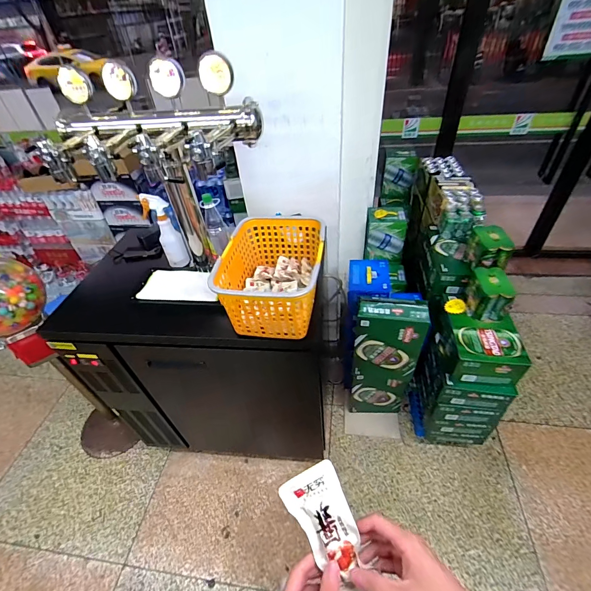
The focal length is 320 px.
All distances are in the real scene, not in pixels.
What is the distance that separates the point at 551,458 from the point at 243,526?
1.480m

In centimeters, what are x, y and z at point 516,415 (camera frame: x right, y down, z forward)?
(116.7, 63.3, 168.3)

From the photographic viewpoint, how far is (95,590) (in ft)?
4.171

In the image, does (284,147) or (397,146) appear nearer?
(284,147)

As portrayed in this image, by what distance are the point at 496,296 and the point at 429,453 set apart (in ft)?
2.863

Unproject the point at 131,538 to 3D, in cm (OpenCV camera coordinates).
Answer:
(-71.8, 106.6, 139.3)

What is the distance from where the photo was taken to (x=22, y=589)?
126.1 centimetres

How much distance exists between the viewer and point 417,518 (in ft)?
4.548

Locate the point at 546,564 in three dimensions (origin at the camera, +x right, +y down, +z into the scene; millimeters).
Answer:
(978, 1050, 1241)

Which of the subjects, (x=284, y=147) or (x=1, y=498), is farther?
(x=1, y=498)

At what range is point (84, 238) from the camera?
2.254 metres

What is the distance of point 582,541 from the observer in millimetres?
1281

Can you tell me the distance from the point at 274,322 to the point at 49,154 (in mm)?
702

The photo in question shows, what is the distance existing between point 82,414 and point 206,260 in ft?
4.524

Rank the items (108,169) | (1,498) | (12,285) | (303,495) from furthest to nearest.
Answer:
(1,498) → (12,285) → (108,169) → (303,495)

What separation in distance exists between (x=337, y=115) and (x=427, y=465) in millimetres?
1586

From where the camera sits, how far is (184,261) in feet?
3.942

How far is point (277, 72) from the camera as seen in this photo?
1056 mm

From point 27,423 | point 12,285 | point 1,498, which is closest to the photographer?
point 12,285

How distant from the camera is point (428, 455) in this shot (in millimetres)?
1566

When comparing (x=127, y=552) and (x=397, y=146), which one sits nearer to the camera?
(x=127, y=552)

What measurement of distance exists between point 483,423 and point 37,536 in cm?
201.0

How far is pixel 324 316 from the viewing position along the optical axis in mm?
1695
